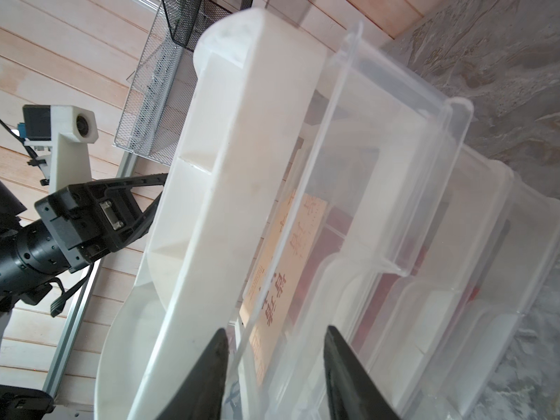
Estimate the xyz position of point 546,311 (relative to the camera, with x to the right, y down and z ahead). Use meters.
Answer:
(0.177, 0.063, 0.159)

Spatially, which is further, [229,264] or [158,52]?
[158,52]

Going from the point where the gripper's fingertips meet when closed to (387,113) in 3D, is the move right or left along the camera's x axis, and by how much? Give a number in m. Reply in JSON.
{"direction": "right", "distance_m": 0.043}

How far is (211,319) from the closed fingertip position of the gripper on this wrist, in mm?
29

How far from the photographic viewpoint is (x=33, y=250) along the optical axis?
21.8 centimetres

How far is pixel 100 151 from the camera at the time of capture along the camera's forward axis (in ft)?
1.974

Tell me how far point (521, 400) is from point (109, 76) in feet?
2.761

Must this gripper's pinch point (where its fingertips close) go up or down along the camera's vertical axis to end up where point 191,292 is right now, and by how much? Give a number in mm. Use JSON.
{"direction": "up", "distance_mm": 19}

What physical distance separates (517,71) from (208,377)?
330 mm

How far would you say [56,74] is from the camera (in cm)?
55.3

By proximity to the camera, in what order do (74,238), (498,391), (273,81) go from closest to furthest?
(273,81) → (498,391) → (74,238)

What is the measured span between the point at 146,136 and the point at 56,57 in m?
0.272

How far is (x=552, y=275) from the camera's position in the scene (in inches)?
6.35

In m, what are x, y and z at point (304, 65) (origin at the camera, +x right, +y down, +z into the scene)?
(0.009, -0.047, 0.082)

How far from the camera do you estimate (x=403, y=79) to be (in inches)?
3.44

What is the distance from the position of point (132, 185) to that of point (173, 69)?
439 mm

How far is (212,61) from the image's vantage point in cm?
13.8

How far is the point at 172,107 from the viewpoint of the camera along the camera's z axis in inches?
22.44

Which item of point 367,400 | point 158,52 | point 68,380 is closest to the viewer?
point 367,400

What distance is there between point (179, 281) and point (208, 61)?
119mm

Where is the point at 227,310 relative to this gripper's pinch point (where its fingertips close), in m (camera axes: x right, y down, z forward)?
(-0.022, -0.011, 0.002)

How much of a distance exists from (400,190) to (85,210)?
9.88 inches

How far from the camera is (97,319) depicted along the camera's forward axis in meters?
0.635

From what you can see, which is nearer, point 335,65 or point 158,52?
point 335,65

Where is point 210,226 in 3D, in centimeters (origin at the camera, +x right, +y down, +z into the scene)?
(-2.6, 0.6, 8.8)

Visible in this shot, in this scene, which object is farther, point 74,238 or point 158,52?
point 158,52

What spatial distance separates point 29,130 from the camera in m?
0.204
